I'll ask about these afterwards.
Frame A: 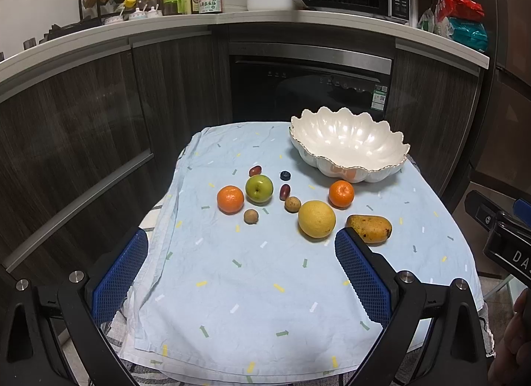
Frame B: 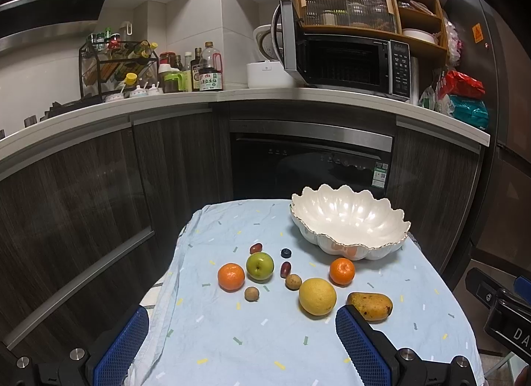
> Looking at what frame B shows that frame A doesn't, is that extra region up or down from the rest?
up
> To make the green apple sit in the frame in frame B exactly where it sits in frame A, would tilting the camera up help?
no
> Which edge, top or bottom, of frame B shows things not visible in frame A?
top
